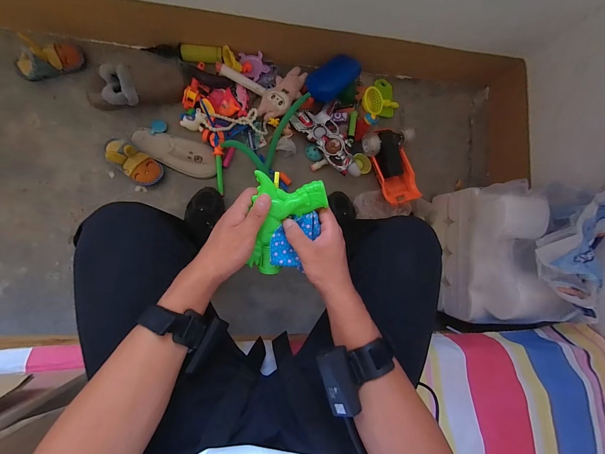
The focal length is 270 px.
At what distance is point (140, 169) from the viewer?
763mm

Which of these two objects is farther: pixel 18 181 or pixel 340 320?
pixel 18 181

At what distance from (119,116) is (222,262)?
74.7 cm

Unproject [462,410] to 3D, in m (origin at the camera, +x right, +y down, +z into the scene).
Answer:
(0.324, 0.371, 0.548)

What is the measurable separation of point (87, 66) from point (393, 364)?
106.5 cm

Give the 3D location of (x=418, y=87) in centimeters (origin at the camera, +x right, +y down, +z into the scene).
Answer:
(39.6, -47.5, 92.7)

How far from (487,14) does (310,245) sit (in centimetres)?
103.0

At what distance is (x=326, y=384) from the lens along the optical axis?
300 millimetres

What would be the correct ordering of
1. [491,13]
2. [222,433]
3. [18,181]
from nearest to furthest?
[222,433], [18,181], [491,13]

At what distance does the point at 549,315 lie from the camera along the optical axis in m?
0.630

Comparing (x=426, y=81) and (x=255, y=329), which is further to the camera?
(x=426, y=81)

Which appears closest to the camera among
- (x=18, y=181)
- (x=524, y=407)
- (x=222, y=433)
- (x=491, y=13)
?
(x=222, y=433)

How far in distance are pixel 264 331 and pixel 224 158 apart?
54.0cm

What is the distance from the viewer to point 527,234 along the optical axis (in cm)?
65.9

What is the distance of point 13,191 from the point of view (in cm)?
73.1

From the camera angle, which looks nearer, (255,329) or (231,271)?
(231,271)

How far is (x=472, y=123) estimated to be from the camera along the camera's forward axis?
3.185 ft

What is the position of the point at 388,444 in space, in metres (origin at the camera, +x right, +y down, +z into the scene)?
(0.092, 0.231, 0.288)

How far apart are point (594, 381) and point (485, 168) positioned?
0.658 metres

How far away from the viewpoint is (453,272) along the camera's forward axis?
784mm

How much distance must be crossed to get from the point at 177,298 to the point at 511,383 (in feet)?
2.177

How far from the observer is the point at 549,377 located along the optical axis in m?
0.607

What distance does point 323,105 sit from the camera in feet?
2.798
